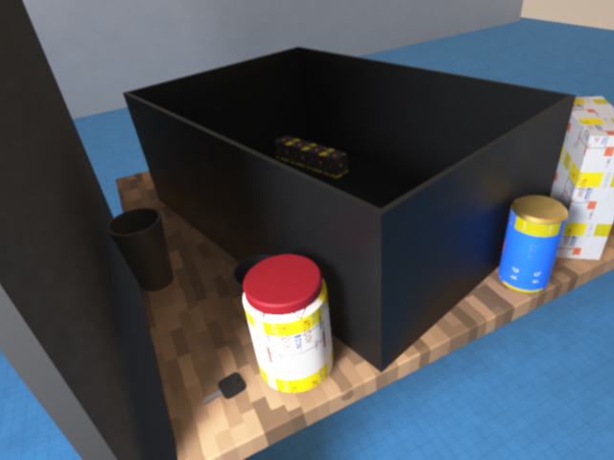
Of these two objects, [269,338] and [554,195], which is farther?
[554,195]

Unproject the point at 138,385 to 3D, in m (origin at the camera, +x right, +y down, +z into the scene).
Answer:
(-0.225, 0.209, 0.594)

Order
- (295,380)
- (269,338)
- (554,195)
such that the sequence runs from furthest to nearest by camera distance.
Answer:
(554,195) > (295,380) > (269,338)

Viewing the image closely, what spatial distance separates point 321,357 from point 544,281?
324mm

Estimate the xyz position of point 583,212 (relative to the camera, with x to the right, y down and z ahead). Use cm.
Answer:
(38.5, -2.5, 58.2)

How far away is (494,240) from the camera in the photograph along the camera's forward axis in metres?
0.578

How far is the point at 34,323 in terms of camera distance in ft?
0.958

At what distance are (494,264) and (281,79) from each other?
0.619m

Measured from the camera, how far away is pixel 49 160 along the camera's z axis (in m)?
0.530

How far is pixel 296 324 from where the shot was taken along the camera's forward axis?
42.7 centimetres

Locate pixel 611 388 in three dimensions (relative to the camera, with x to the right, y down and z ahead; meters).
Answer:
(0.826, 0.430, 1.132)

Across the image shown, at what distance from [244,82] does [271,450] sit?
0.889 metres

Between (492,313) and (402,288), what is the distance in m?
0.180

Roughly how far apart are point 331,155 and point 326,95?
0.161 meters

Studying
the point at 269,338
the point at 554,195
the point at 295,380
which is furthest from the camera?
the point at 554,195

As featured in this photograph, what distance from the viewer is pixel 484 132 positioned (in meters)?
0.698

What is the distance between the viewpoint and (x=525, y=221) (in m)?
0.523

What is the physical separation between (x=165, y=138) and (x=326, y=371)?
0.454 metres

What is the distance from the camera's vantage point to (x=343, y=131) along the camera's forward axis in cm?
96.8

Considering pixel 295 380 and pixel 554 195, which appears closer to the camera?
pixel 295 380

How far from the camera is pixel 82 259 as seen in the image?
20.34 inches

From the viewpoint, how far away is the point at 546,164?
1.968 feet
